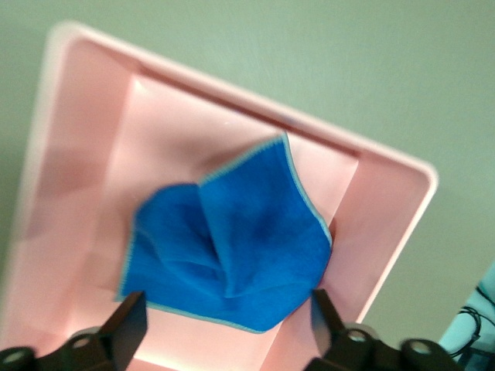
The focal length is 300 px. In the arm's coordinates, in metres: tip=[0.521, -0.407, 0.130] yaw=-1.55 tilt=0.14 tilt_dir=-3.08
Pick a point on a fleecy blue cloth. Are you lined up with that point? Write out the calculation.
Fleecy blue cloth: at (229, 249)
Going straight down, the gripper lands at: (235, 221)
Gap right in the picture ≈ -0.007 m
Gap up in the picture ≈ -0.025 m
Picture right, in the arm's axes = (cos(yaw), sin(yaw)) = (cos(-1.55), sin(-1.55)) = (0.021, -1.000)
Picture up, in the arm's axes = (-sin(yaw), cos(yaw)) = (1.000, 0.021)
Move = gap right × picture right + gap up × picture up = -0.007 × (0.021, -1.000) + (-0.025) × (1.000, 0.021) = (-0.025, 0.006) m
New position = tip + move = (0.521, -0.407) + (-0.025, 0.006) = (0.496, -0.401) m
Length of the move = √((-0.025)² + 0.006²) = 0.026 m
Lined up (within 0.02 m)? 0.026 ≥ 0.02, so no
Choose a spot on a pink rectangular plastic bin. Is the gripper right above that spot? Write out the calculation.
Pink rectangular plastic bin: at (131, 123)
Going straight down, the gripper lands at: (235, 221)
Gap right in the picture ≈ -0.092 m
Gap up in the picture ≈ 0.087 m
Picture right, in the arm's axes = (cos(yaw), sin(yaw)) = (cos(-1.55), sin(-1.55)) = (0.021, -1.000)
Picture up, in the arm's axes = (-sin(yaw), cos(yaw)) = (1.000, 0.021)
Move = gap right × picture right + gap up × picture up = -0.092 × (0.021, -1.000) + 0.087 × (1.000, 0.021) = (0.085, 0.094) m
New position = tip + move = (0.521, -0.407) + (0.085, 0.094) = (0.606, -0.313) m
Length of the move = √(0.085² + 0.094²) = 0.127 m
Lined up (within 0.02 m)? 0.127 ≥ 0.02, so no
